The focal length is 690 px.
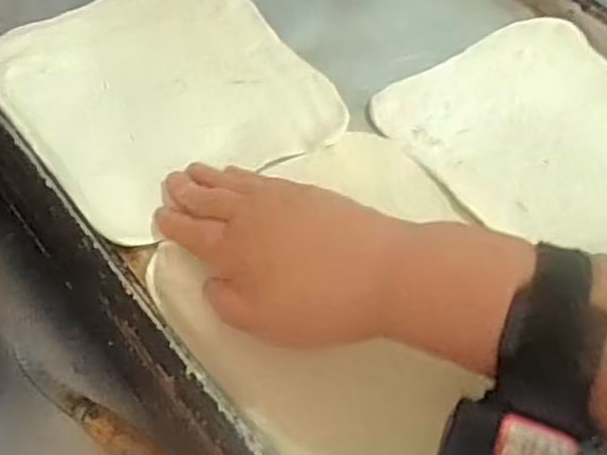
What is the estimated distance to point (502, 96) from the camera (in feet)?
1.634

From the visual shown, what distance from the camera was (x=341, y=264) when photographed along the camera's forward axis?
0.322 m

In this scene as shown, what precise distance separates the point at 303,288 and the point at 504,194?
7.11 inches

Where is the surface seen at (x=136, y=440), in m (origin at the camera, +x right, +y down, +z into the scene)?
(-0.121, 0.152, 0.486)

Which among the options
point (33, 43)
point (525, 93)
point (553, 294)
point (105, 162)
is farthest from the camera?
point (525, 93)

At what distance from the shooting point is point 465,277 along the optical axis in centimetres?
30.7

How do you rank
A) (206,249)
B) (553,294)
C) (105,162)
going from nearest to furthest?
1. (553,294)
2. (206,249)
3. (105,162)

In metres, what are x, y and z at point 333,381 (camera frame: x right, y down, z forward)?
(0.014, 0.078, 0.359)

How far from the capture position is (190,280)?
384mm

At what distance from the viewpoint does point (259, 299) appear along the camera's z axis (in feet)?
1.090

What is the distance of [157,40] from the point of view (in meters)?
0.470

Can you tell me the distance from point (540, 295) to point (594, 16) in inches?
12.08

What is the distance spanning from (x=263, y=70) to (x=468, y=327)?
0.795ft

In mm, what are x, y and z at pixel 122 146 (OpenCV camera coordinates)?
(-115, -51, 423)

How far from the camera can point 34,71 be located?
1.446 ft

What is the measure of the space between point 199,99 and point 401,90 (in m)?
0.140

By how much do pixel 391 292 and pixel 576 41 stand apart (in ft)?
1.050

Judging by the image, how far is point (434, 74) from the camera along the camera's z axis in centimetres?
50.0

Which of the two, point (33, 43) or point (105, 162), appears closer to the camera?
point (105, 162)

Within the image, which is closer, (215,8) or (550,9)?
(215,8)

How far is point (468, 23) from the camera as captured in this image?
0.541 metres

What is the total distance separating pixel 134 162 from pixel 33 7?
0.561ft
